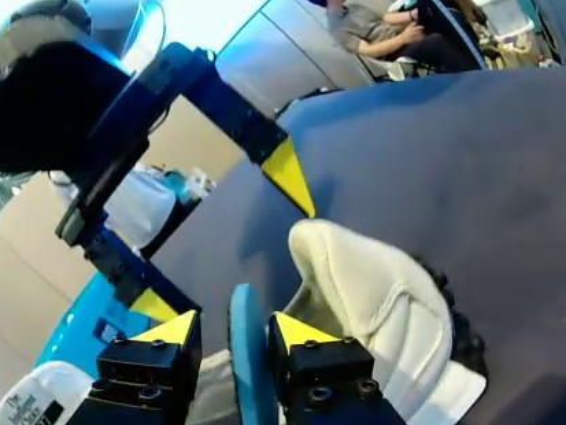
The point at (352, 281) and the point at (350, 165) differ in depth, and the closer of them is the point at (352, 281).
Of the point at (210, 174) and the point at (267, 302), the camera is closer to the point at (267, 302).
The point at (374, 73) sits 177.6 centimetres from the camera.
The real-world distance between the point at (359, 132) and the point at (210, 174) is approximately 199.3 centimetres.
